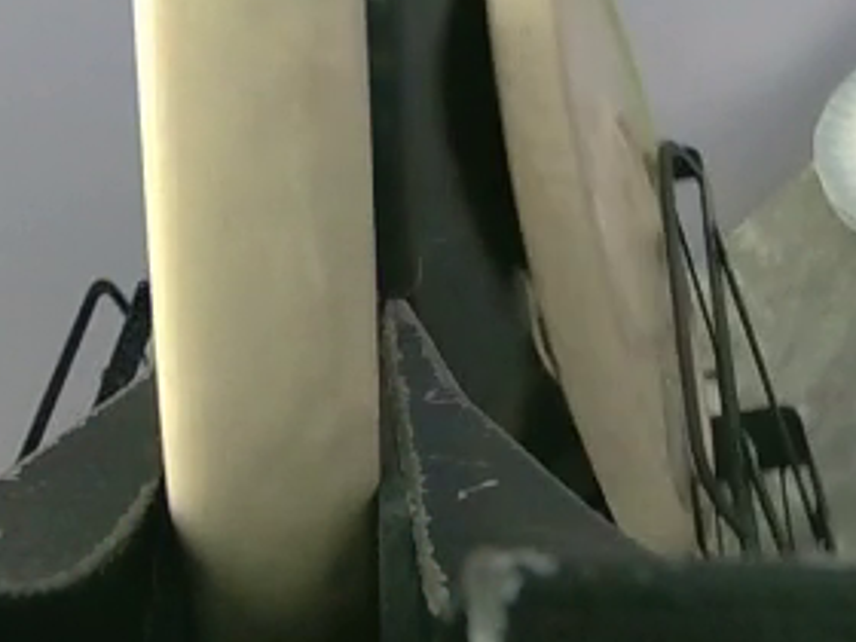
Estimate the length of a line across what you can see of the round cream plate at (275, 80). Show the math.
Actual span: about 1.5 cm
Edge pixels: (138, 87), (364, 76)
Span in the image = sqrt((364 - 138)^2 + (87 - 76)^2) = 226 px
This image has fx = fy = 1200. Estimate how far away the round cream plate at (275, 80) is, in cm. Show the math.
Depth = focal length * actual span / span in the image = 1200 * 1.5 / 226 = 8.0 cm
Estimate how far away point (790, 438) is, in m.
0.575
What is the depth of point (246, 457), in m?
0.083
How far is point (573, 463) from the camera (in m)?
0.278
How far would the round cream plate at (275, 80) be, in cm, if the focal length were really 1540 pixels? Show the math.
Depth = focal length * actual span / span in the image = 1540 * 1.5 / 226 = 10.2 cm
